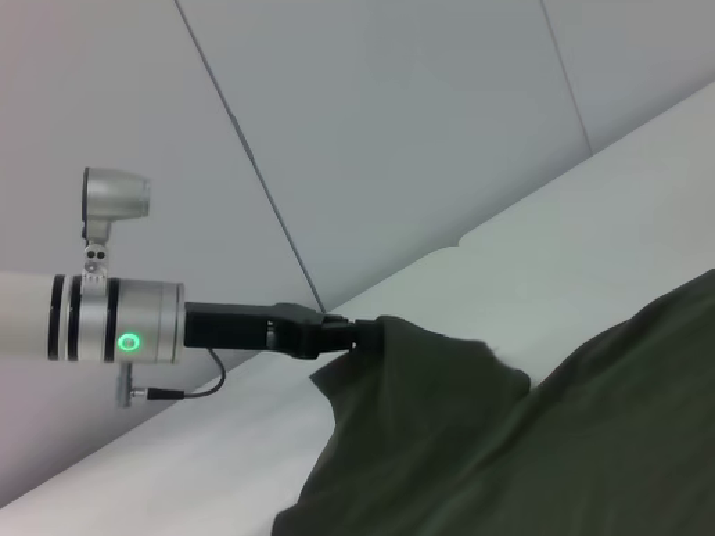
From the lens, the spot at (263, 430) is about 71 centimeters away.
The distance from the camera to the spot at (693, 234) is 70 centimeters.
The estimated depth of the spot at (434, 432) from the camera is 58 centimeters.
From where the picture was taken, the spot at (160, 111) is about 80 centimeters away.
The camera sees the spot at (288, 395) at a depth of 75 centimeters.
Seen from the camera, of the spot at (545, 177) and the spot at (162, 251) the further one is the spot at (545, 177).
